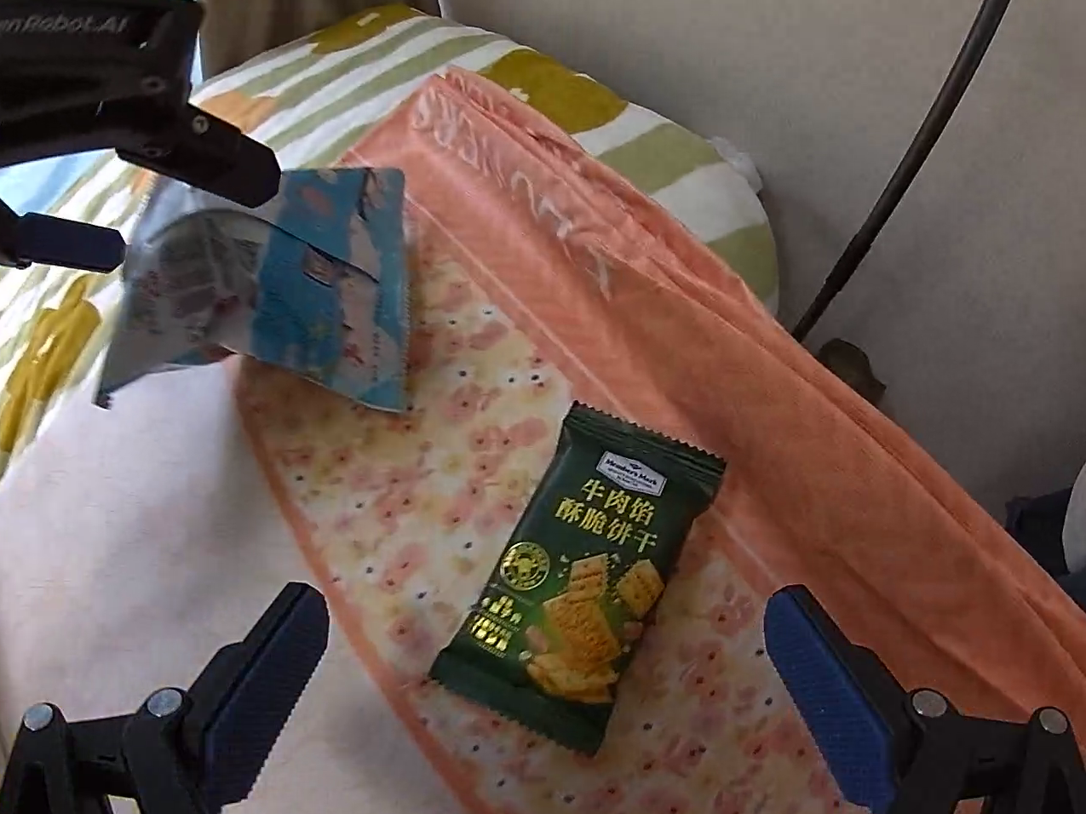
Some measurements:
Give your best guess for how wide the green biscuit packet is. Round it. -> Roughly 4 cm.
